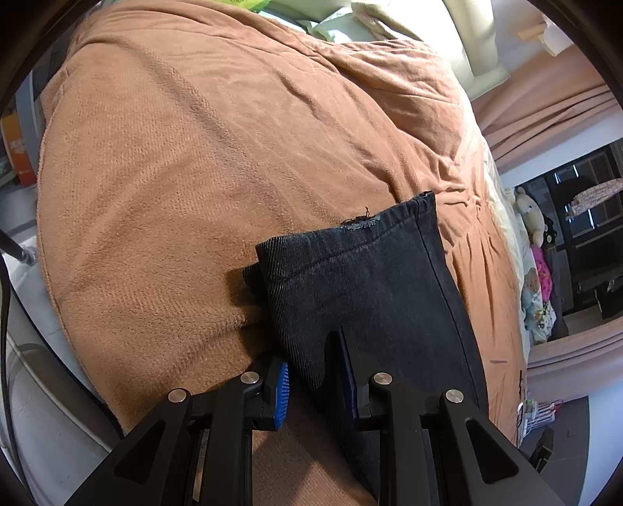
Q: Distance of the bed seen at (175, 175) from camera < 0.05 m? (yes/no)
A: No.
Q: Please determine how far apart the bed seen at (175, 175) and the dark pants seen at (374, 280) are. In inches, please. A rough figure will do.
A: Somewhere around 5 in.
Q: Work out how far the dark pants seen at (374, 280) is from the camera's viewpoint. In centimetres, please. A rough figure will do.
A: Maybe 16 cm.
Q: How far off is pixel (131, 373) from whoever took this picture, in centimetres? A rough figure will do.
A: It's 6 cm away.
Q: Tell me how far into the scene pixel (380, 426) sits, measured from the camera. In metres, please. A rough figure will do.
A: It's about 0.06 m away.
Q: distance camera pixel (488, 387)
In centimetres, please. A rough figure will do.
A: The camera is 34 cm from pixel (488, 387).
